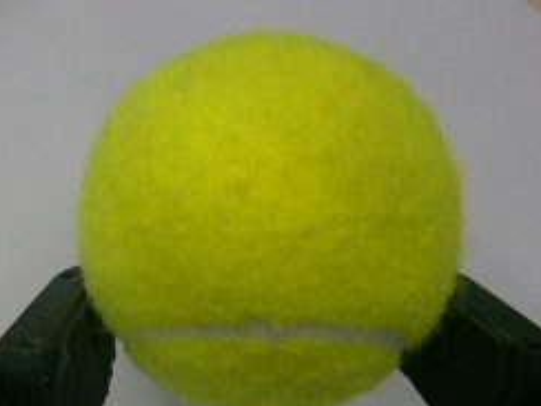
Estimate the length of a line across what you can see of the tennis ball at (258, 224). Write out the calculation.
True size ≈ 5.5 cm
Edge pixels: (78, 224), (460, 224)
Size in pixels = 460 - 78 = 382 px
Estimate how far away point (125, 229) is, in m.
0.07
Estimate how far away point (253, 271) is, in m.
0.06
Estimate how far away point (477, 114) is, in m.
0.20
